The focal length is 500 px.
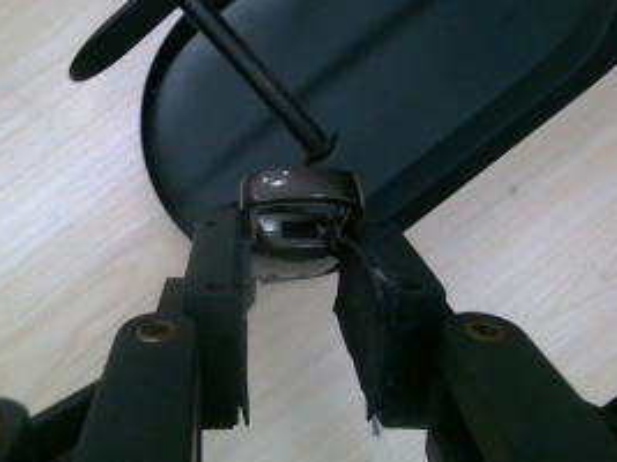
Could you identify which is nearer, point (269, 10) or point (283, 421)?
point (269, 10)

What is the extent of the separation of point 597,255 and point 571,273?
1.9cm

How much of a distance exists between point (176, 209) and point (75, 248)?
0.060 metres

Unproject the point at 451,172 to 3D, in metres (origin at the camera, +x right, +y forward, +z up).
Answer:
(0.079, 0.295, 0.033)

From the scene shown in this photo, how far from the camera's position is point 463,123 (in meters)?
0.293

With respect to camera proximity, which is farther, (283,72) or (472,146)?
(472,146)

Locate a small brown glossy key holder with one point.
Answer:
(299, 213)

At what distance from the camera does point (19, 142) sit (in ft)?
0.807

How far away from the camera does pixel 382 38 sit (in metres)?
0.275

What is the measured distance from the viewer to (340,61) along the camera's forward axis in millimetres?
273

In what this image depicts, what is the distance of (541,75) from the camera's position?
29.7 centimetres

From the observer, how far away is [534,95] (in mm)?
298

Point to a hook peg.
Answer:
[257,70]

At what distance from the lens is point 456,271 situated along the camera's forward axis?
0.307 m

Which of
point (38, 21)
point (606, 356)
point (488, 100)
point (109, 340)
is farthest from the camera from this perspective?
point (606, 356)

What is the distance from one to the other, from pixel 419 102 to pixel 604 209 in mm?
131

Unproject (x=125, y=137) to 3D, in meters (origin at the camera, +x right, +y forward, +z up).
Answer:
(-0.098, 0.257, 0.050)

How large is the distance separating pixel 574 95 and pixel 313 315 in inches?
7.59

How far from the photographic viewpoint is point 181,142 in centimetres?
26.3
